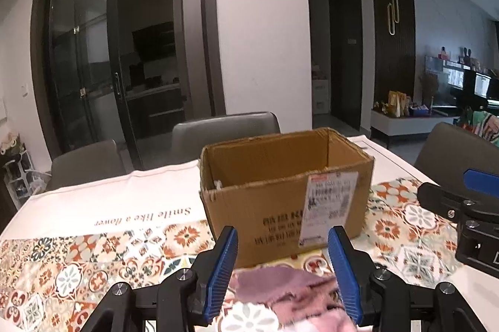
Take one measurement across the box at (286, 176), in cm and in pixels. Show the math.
True size ≈ 20.2 cm
Opposite edges: (278, 134), (301, 252)
Apparent size = sqrt((301 - 278)^2 + (252 - 134)^2) = 120 px
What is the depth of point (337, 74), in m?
3.222
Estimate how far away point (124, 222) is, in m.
0.421
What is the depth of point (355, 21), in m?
2.364
